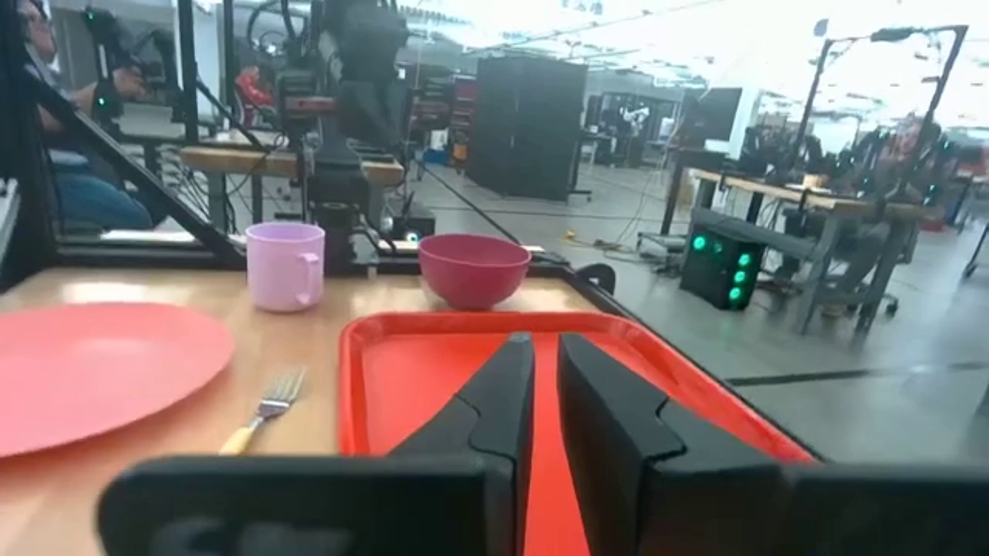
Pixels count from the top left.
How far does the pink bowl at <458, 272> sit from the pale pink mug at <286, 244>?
0.201 m
